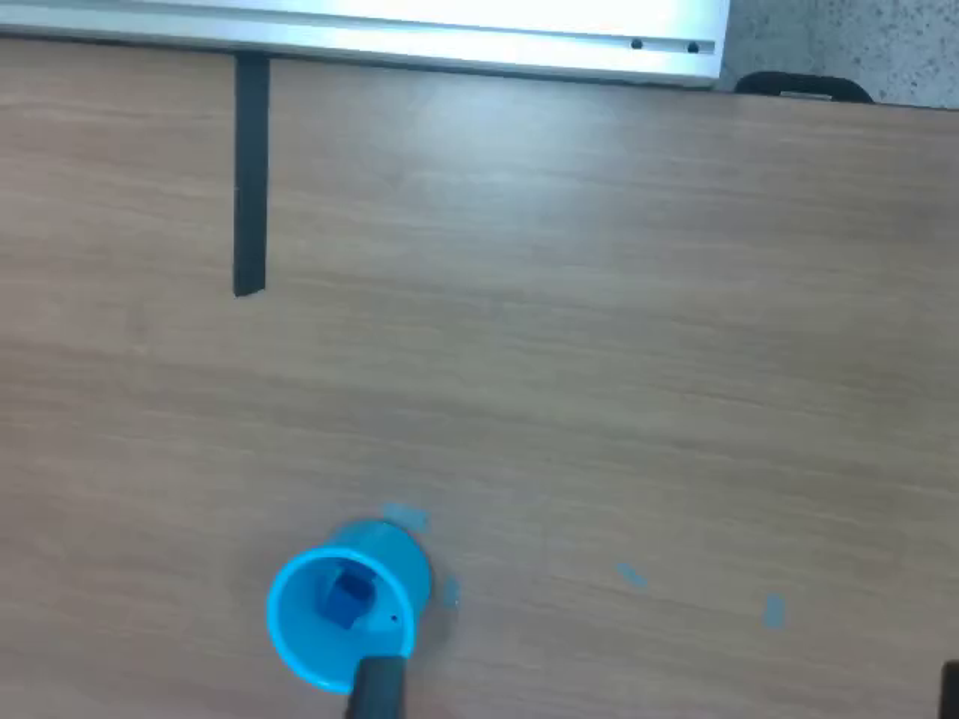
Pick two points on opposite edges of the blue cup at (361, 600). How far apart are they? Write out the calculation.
Real span ≈ 11.3 cm
Edges: (279, 654), (426, 558)
Apparent span = √((426 − 279)² + (654 − 558)²) = 176 px
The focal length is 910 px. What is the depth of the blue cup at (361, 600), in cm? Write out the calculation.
Depth = focal length × real span ÷ apparent span = 910 × 11.3 ÷ 176 = 58.4 cm
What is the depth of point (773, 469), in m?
0.581
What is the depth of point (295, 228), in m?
0.613
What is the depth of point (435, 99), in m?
0.577
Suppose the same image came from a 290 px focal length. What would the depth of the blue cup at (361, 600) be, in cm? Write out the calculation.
Depth = focal length × real span ÷ apparent span = 290 × 11.3 ÷ 176 = 18.6 cm
